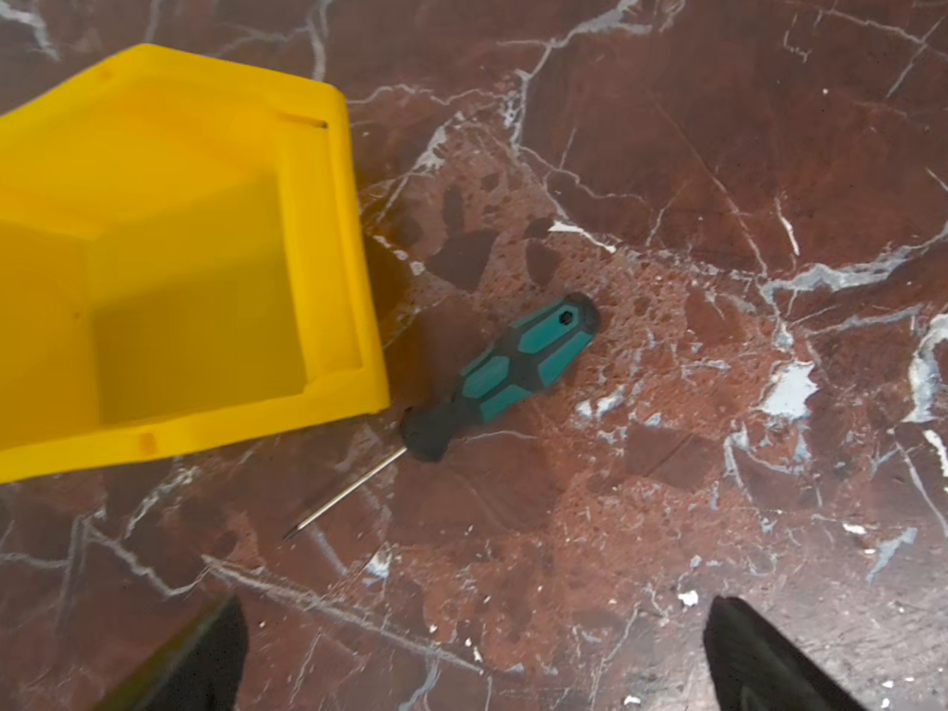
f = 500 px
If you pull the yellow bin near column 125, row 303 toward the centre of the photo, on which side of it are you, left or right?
right
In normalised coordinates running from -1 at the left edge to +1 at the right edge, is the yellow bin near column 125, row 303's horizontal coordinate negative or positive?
negative
